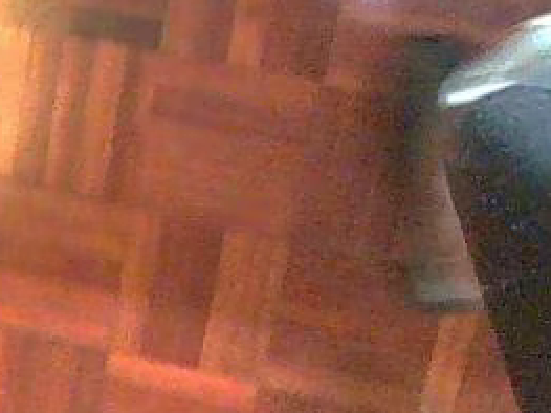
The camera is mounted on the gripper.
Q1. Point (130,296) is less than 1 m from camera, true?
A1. Yes.

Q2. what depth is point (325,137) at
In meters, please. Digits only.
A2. 0.673

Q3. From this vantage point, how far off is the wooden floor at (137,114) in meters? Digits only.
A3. 0.670

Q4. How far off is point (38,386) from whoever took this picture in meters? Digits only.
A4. 0.740

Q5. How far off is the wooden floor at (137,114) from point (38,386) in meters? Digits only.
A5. 0.258

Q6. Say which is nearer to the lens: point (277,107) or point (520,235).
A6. point (520,235)

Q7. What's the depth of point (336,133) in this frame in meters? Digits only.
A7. 0.673

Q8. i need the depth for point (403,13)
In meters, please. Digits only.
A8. 0.646

